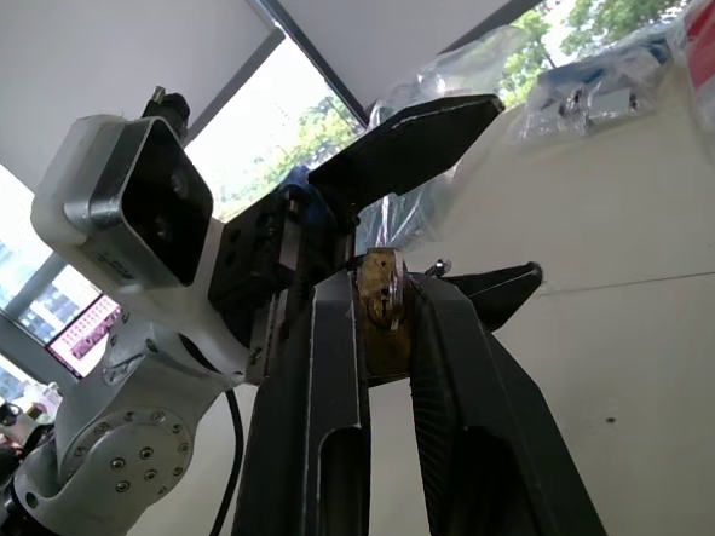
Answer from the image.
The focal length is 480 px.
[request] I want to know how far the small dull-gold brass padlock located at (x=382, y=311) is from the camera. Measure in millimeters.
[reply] 92
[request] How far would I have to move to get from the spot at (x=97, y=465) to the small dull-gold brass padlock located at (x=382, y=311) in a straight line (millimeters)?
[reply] 160
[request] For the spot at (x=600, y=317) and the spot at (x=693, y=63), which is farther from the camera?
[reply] spot at (x=693, y=63)
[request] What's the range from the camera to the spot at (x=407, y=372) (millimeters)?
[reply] 92
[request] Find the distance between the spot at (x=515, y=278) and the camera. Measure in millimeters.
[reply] 143
